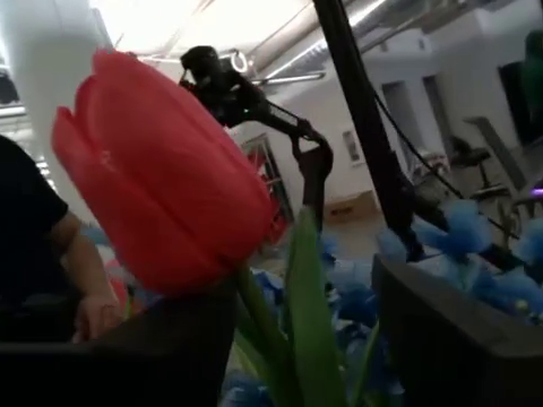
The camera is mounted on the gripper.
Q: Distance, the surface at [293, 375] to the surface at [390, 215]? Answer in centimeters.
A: 52.8
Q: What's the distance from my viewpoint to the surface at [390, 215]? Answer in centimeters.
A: 59.1
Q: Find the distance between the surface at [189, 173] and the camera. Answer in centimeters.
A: 7.7
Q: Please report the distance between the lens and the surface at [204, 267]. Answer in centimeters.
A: 7.7
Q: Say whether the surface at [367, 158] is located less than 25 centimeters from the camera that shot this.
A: No
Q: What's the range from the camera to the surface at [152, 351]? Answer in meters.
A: 0.056
